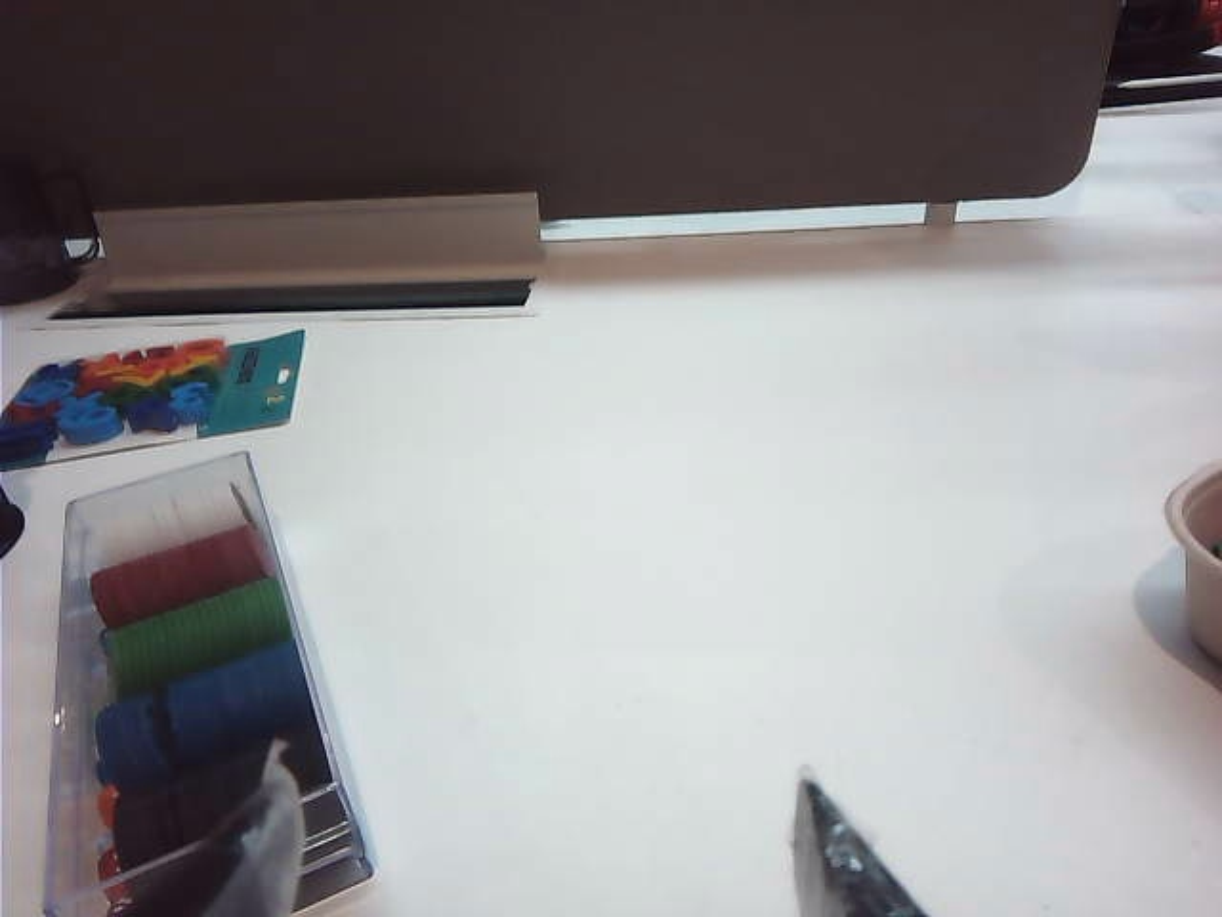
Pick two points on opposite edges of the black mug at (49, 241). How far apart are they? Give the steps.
Actual size ≈ 9.9 cm
Opposite edges: (49, 174), (49, 295)
Size in pixels = 295 - 174 = 121 px
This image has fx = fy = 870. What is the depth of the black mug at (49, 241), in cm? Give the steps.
Depth = focal length × actual size / size in pixels = 870 × 9.9 / 121 = 71.2 cm
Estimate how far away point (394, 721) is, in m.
0.310
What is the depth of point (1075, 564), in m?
0.354
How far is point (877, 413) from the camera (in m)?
0.465
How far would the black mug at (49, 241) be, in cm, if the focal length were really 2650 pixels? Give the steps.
Depth = focal length × actual size / size in pixels = 2650 × 9.9 / 121 = 216.8 cm
